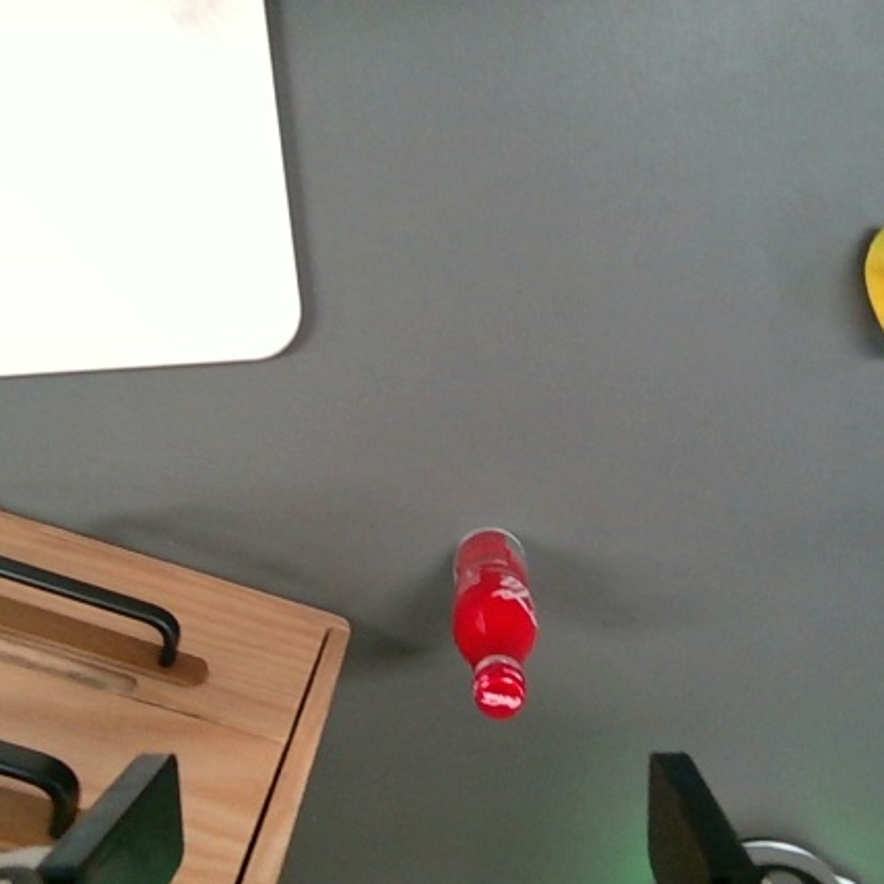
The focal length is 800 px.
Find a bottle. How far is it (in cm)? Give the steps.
Location: (494, 620)
Edge pixels: (453, 623), (535, 623)
Apparent size = 535 − 453 = 82 px
Real size ≈ 5.0 cm
Depth = focal length × real size ÷ apparent size = 800 × 5.0 ÷ 82 = 48.8 cm
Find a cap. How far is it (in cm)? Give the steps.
Location: (498, 676)
Edge pixels: (499, 655), (499, 717)
Apparent size = 717 − 655 = 62 px
Real size ≈ 3.3 cm
Depth = focal length × real size ÷ apparent size = 800 × 3.3 ÷ 62 = 42.6 cm
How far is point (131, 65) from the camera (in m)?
0.48
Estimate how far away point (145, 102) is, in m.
0.49
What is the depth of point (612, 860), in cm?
68.6
